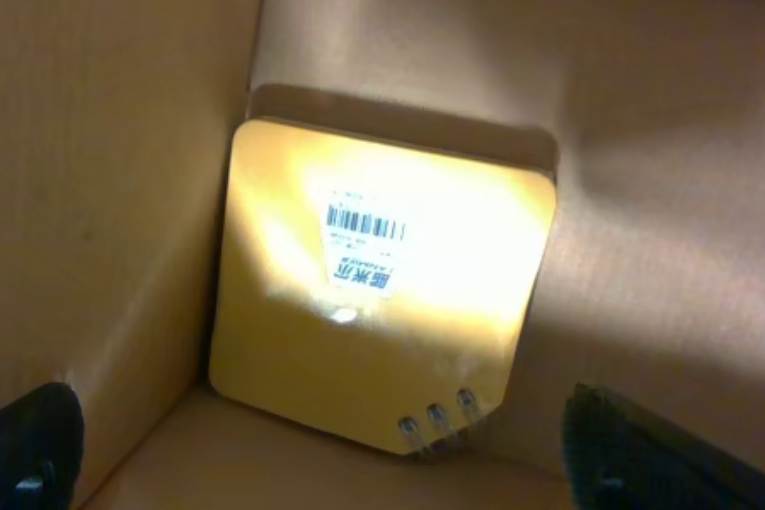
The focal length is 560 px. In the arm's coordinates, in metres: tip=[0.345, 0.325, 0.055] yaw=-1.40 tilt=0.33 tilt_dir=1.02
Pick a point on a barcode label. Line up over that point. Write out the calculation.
Barcode label: pixel (363, 224)
Spot straight below the gripper: (362, 323)
Gap right in the picture ≈ 0.000 m
Gap up in the picture ≈ 0.025 m
Picture right, in the arm's axes = (cos(yaw), sin(yaw)) = (cos(-1.40), sin(-1.40)) = (0.170, -0.985)
Picture up, in the arm's axes = (-sin(yaw), cos(yaw)) = (0.985, 0.170)
Move = gap right × picture right + gap up × picture up = 0.000 × (0.170, -0.985) + 0.025 × (0.985, 0.170) = (0.025, 0.004) m
Target = tip + move = (0.345, 0.325) + (0.025, 0.004) = (0.370, 0.329) m
Length of the move = √(0.025² + 0.004²) = 0.025 m
Already lined up (within 0.02 m)? 0.025 ≥ 0.02, so no
